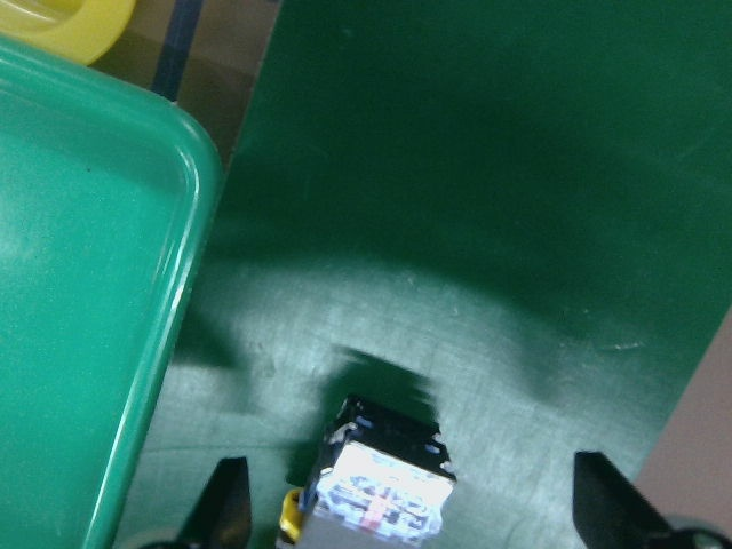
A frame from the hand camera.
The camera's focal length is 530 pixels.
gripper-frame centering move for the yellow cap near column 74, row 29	4.2 inches to the left and 5.3 inches up.
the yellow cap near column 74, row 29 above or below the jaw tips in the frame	Above.
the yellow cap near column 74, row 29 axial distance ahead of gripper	1.0 inches.
